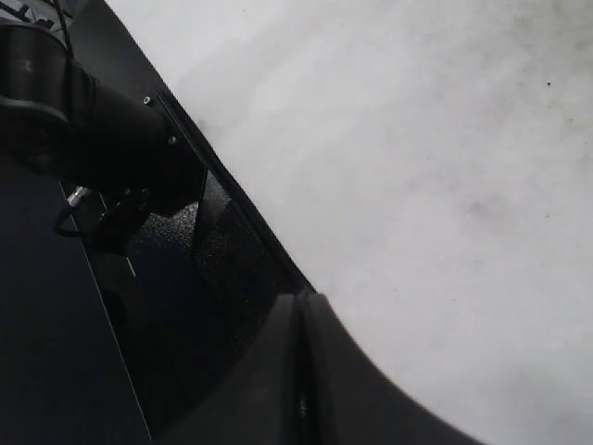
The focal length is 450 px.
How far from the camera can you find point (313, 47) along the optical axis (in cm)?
40.2

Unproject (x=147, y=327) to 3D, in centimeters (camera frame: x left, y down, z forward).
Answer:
(13.3, 11.2, 41.0)

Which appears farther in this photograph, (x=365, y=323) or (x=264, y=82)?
(x=264, y=82)

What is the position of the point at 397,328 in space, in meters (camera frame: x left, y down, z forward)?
(-0.066, 0.083, 0.300)

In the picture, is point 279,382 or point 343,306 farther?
point 343,306

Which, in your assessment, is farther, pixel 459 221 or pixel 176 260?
pixel 176 260

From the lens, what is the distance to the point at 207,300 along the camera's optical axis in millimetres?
382

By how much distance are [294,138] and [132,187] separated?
0.178 m

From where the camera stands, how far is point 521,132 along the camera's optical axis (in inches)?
11.51

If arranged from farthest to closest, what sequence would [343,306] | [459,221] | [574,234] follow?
[343,306], [459,221], [574,234]

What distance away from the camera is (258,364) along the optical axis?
0.083 meters

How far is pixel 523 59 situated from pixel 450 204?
107 millimetres

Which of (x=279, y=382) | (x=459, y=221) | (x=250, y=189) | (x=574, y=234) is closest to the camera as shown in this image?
(x=279, y=382)

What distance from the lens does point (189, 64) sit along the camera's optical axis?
487 millimetres

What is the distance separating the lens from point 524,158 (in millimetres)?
287

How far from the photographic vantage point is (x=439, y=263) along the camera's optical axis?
0.297 meters

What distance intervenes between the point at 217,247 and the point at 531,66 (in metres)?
0.271

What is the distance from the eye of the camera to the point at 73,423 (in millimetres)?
423

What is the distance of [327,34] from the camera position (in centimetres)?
39.7

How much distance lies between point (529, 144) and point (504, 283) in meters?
0.089

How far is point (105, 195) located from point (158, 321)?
0.480 ft

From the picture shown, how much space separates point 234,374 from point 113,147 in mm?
372

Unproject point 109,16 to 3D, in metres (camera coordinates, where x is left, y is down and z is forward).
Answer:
(0.244, -0.243, 0.600)
